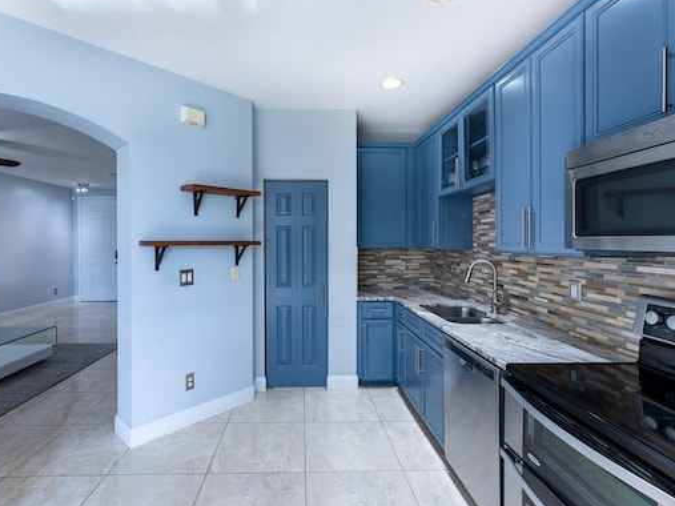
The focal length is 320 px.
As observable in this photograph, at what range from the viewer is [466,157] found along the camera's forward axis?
2.57 meters

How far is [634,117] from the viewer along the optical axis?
1291 mm

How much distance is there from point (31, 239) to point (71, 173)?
1.75 metres

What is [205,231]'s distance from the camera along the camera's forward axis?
2551mm

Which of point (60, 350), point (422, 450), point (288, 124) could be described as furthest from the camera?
point (60, 350)

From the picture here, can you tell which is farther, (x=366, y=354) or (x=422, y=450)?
(x=366, y=354)

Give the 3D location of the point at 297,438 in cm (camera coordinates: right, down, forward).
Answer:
(-30, 134, 235)

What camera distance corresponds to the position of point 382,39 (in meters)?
1.95

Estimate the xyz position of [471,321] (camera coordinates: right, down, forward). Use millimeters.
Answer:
(972, 498, 2426)

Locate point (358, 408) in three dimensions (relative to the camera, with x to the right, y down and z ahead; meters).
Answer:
(0.17, 1.33, 2.82)

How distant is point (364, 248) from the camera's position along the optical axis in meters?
3.62

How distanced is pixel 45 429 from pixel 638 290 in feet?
12.6

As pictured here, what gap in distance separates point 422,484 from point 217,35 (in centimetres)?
292

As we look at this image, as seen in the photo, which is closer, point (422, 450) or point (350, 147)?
point (422, 450)

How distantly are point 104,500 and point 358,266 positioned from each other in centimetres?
280

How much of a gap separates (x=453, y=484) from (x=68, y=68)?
341 centimetres

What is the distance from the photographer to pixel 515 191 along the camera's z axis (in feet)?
6.48

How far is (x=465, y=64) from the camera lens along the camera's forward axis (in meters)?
2.24

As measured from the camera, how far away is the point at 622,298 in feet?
5.39

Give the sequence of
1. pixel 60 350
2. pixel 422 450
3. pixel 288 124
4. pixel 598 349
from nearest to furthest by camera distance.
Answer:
pixel 598 349 → pixel 422 450 → pixel 288 124 → pixel 60 350

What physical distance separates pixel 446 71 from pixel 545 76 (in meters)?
0.75

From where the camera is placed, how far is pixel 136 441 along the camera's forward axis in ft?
7.28
